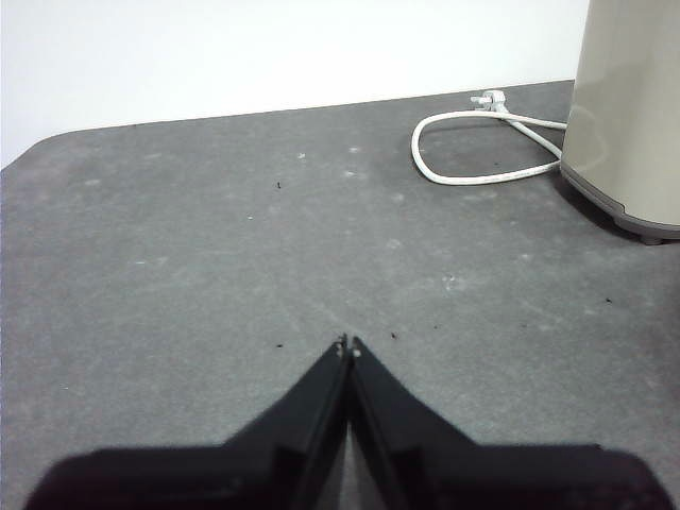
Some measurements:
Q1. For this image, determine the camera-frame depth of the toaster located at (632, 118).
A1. roughly 13.6 inches

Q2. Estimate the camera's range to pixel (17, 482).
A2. roughly 9.5 inches

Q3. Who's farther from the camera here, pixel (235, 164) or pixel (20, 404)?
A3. pixel (235, 164)

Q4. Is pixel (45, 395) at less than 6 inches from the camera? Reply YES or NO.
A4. NO

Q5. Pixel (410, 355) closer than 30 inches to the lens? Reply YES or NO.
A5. YES

